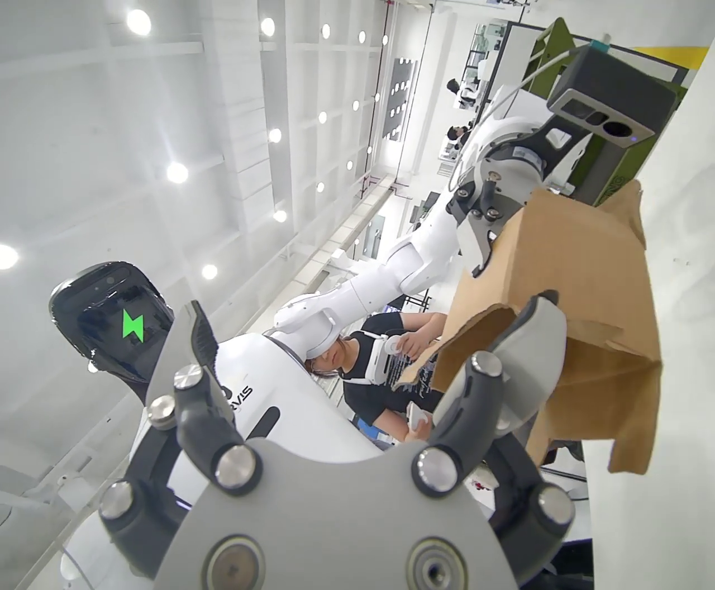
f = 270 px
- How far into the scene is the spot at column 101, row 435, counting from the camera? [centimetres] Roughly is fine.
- 359 cm
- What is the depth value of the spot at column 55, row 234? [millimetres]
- 2821 mm
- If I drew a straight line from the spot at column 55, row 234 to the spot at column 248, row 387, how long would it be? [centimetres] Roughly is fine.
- 398 cm
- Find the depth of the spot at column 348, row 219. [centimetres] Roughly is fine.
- 692 cm
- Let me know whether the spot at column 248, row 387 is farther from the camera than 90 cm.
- no
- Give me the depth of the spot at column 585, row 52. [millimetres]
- 142 mm
